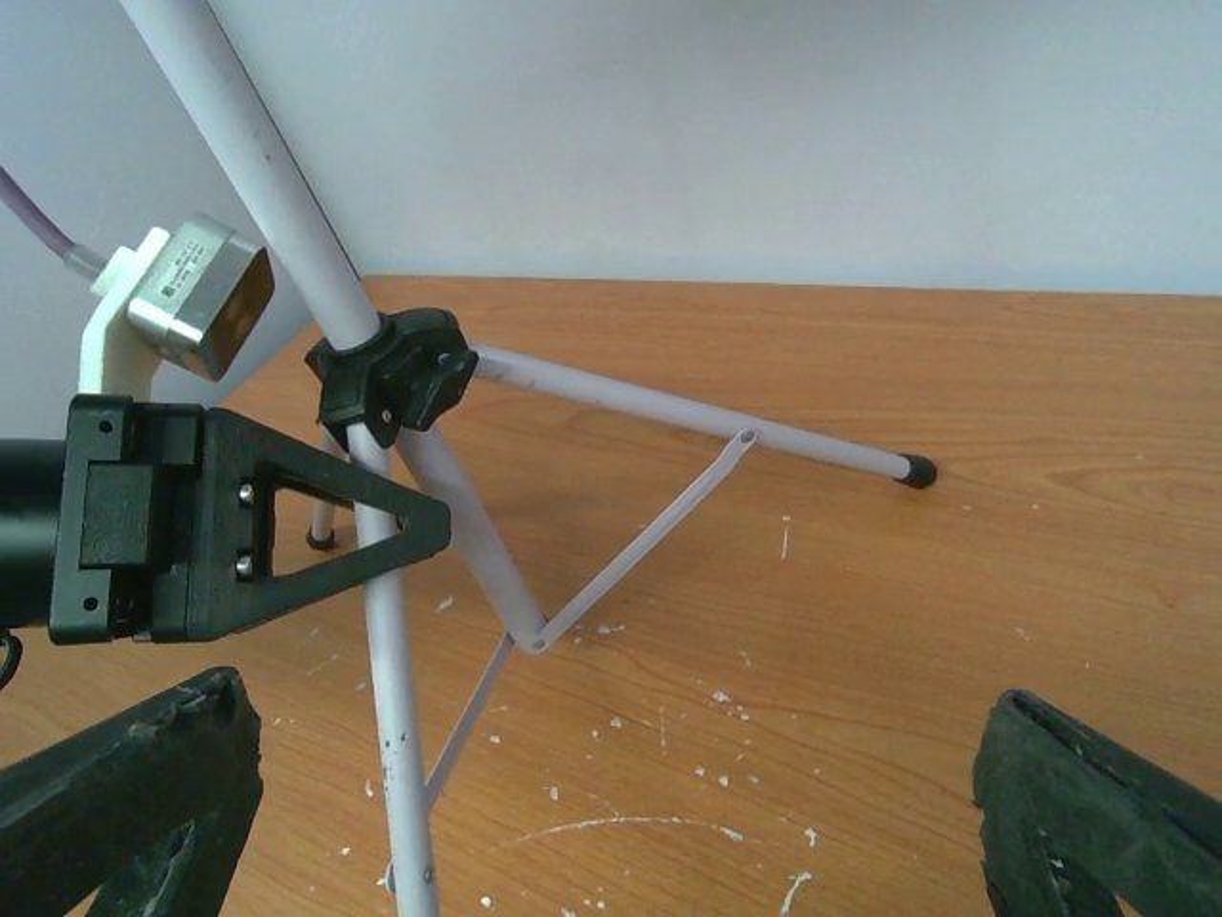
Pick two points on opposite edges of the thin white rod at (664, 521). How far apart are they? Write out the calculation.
Physical size ~ 14.7 cm
Opposite edges: (544, 642), (753, 432)
Size in the image = sqrt((753 - 544)**2 + (642 - 432)**2) = 296 px
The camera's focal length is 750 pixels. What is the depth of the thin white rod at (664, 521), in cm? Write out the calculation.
Depth = focal length * physical size / size in the image = 750 * 14.7 / 296 = 37.2 cm
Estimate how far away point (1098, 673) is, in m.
0.34
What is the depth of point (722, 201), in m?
0.63
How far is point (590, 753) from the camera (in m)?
0.38
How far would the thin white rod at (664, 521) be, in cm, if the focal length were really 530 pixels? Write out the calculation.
Depth = focal length * physical size / size in the image = 530 * 14.7 / 296 = 26.3 cm
